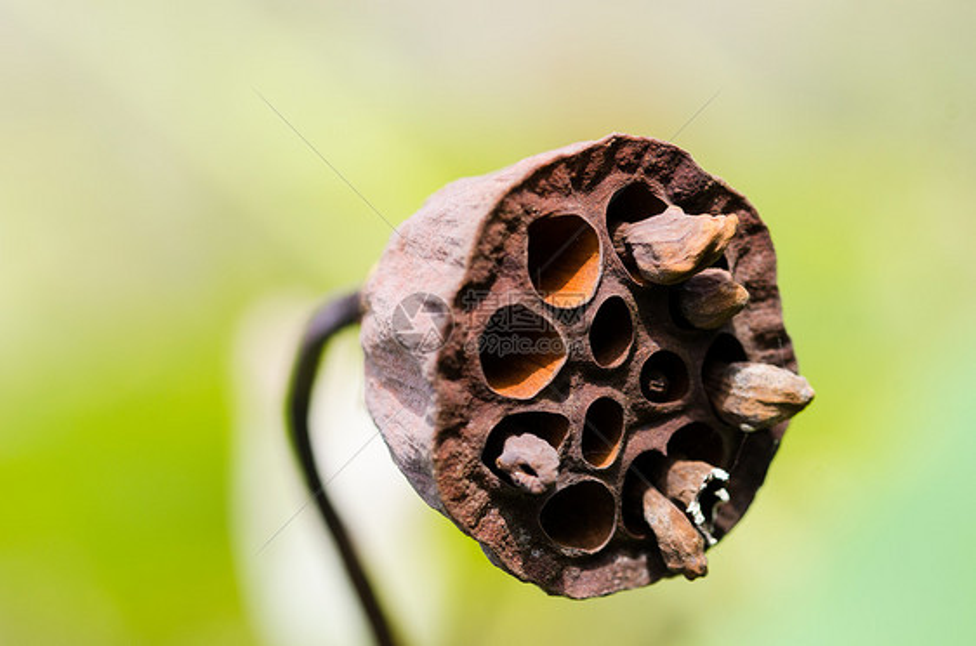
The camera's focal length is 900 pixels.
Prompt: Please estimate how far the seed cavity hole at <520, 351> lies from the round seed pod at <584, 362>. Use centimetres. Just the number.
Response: 1.2

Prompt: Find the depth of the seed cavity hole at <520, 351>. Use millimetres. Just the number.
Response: 169

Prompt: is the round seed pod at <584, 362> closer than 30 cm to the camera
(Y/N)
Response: Y.

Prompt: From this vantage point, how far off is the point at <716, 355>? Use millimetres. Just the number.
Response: 190

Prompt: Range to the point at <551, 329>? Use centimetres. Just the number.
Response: 16.4

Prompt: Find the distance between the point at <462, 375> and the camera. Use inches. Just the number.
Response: 6.1

